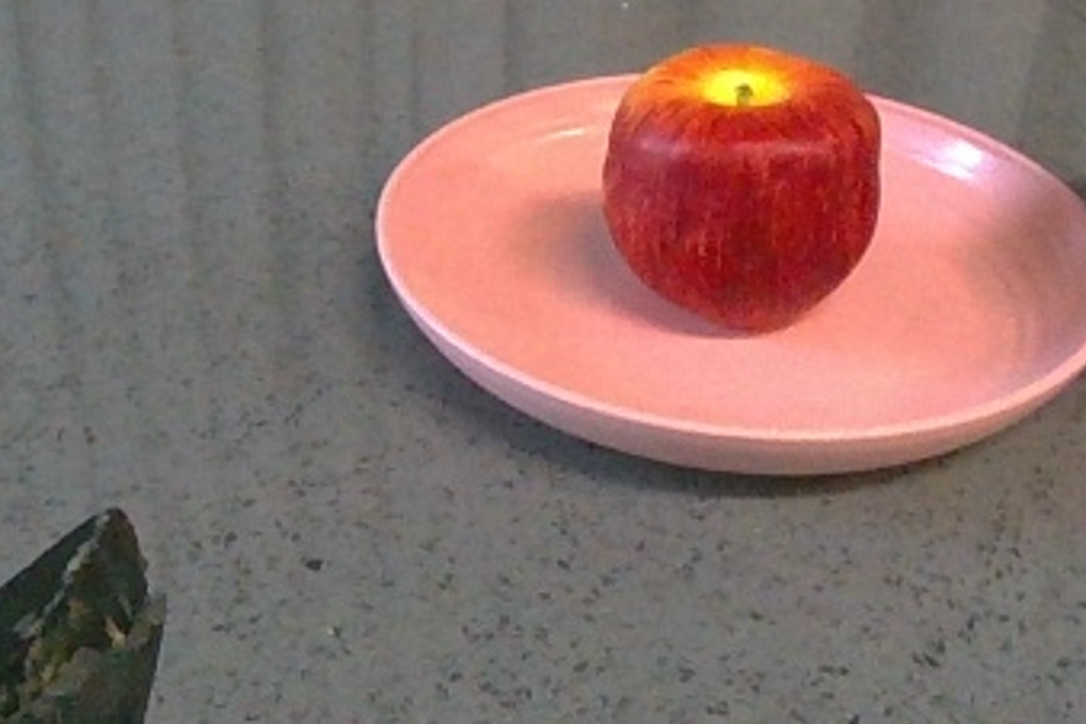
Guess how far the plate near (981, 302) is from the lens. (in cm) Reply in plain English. Measured from the camera, the plate near (981, 302) is 34.8 cm away.
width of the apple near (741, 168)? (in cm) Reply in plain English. The breadth of the apple near (741, 168) is about 6.9 cm.
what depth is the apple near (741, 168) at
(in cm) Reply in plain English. From the viewpoint of this photo, the apple near (741, 168) is 30.3 cm away.
